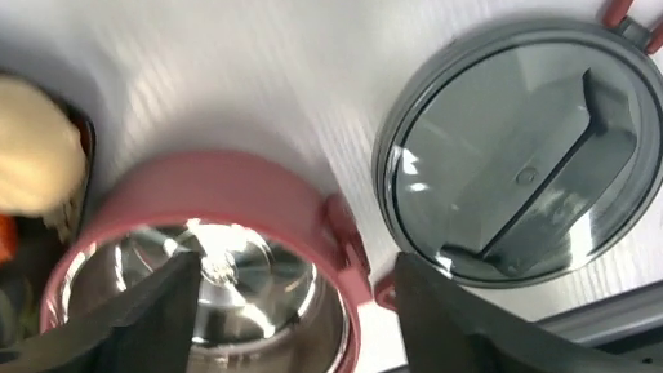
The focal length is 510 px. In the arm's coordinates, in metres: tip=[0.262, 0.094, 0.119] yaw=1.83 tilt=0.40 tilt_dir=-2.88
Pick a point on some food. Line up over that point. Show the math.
Food: pixel (10, 151)
Where the gripper would land: (298, 134)
Gap right in the image ≈ -0.109 m
Gap up in the image ≈ 0.014 m (measured parallel to the ground, though from here the point appears below the landing spot)
Image right, in the arm's axes = (cos(yaw), sin(yaw)) = (cos(1.83), sin(1.83)) = (-0.256, 0.967)
Image up, in the arm's axes = (-sin(yaw), cos(yaw)) = (-0.967, -0.256)
Move = gap right * image right + gap up * image up = -0.109 * (-0.256, 0.967) + 0.014 * (-0.967, -0.256) = (0.014, -0.109) m
Goal = tip + move = (0.262, 0.094) + (0.014, -0.109) = (0.276, -0.015) m
Length of the move = sqrt(0.014^2 + (-0.109)^2) = 0.110 m
Lined up already (within 0.02 m)? 0.110 >= 0.02, so no
